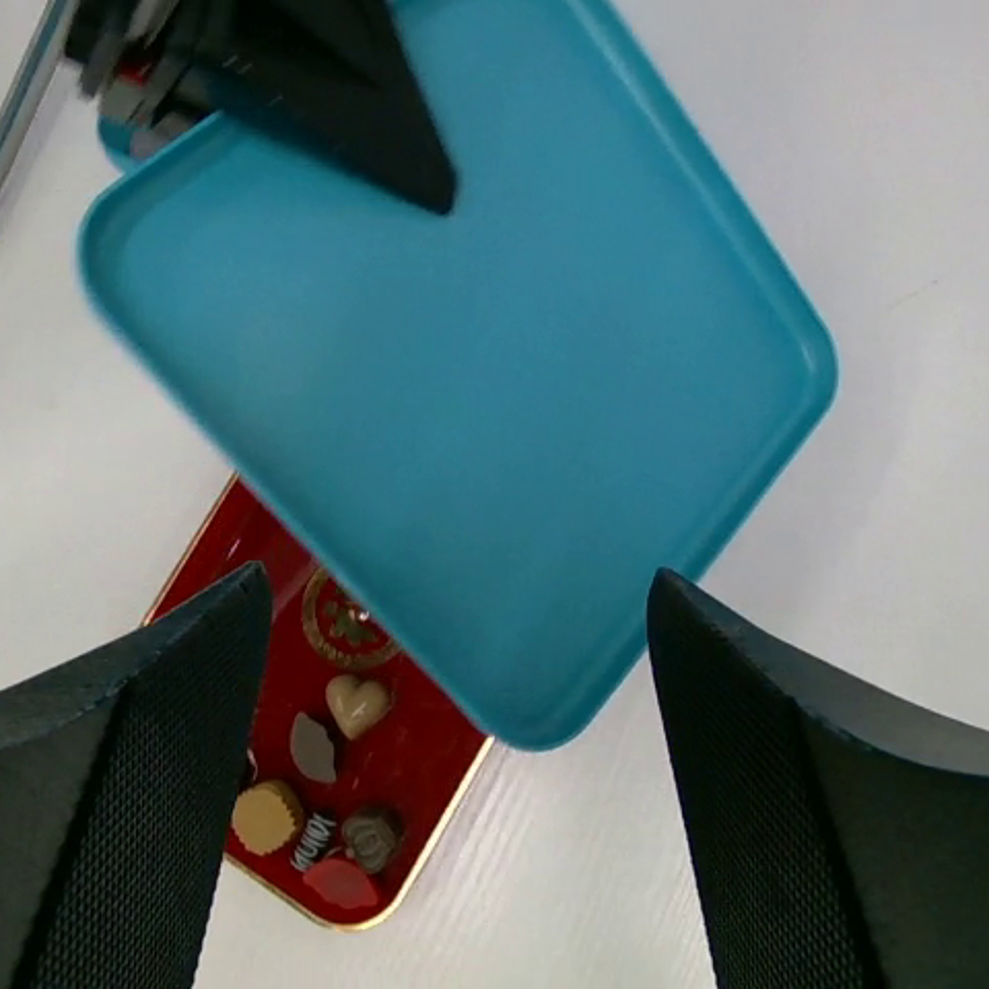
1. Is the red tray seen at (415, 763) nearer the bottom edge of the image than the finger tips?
Yes.
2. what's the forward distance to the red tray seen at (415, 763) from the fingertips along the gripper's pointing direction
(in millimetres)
Close to 58 mm.
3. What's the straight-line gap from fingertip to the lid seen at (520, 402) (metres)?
It measures 0.107 m.
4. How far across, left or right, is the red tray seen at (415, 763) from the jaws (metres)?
Close to 0.023 m left.
